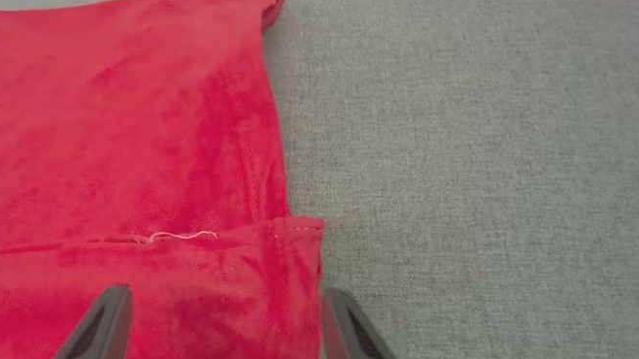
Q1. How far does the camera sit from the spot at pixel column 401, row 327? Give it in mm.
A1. 163 mm

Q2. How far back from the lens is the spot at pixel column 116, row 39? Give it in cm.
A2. 23.0 cm

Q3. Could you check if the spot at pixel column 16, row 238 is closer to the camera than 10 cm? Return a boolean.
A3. false

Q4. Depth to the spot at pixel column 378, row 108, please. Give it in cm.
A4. 22.1 cm

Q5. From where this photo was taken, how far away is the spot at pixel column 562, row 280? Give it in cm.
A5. 17.8 cm

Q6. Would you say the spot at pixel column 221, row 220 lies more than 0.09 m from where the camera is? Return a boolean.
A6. true

